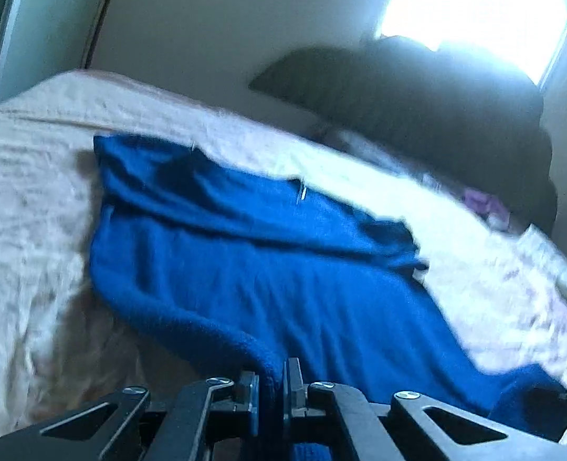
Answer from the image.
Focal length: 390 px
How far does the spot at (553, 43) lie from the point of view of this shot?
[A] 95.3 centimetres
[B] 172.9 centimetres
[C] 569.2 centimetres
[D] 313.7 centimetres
B
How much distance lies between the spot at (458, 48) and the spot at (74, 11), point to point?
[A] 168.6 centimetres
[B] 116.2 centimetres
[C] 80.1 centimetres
A
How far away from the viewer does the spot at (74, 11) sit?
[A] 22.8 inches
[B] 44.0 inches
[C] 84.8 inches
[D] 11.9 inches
B
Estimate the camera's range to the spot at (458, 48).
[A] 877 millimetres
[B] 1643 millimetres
B
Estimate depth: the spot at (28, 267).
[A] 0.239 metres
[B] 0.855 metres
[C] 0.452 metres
A
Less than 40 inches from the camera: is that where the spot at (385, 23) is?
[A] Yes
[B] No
B
